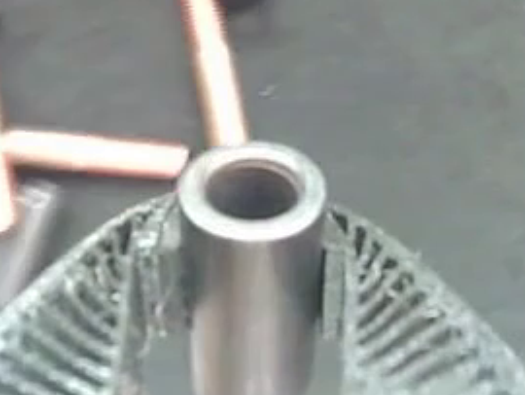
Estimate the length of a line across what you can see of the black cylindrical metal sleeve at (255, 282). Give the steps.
Actual size ≈ 1.9 cm
Edges: (185, 282), (321, 282)
Size in the image = 321 − 185 = 136 px
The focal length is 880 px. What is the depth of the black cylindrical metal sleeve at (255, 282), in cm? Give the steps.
Depth = focal length × actual size / size in the image = 880 × 1.9 / 136 = 12.3 cm
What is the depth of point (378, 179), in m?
0.265
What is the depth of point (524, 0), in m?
0.261
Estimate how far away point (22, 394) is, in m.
0.090
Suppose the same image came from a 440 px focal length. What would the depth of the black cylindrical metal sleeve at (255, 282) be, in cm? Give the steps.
Depth = focal length × actual size / size in the image = 440 × 1.9 / 136 = 6.1 cm
